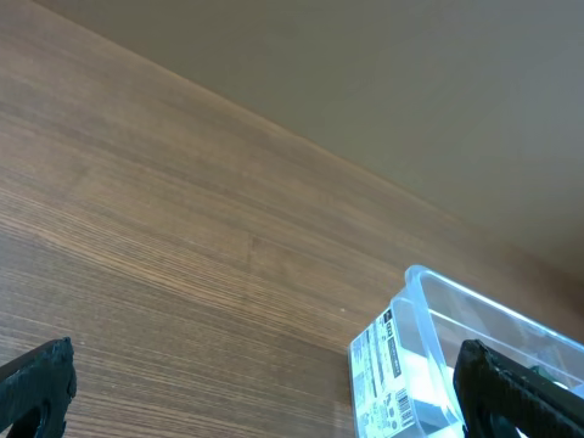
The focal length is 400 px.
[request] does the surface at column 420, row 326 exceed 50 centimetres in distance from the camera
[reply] nope
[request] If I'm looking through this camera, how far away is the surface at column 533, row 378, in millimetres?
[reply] approx. 74 millimetres
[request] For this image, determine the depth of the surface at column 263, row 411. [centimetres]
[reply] approx. 26.4 centimetres
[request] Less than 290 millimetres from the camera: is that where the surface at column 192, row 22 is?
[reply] nope
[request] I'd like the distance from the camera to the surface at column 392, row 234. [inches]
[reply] approx. 21.7 inches
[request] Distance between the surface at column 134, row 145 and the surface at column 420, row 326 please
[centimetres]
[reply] approx. 30.9 centimetres
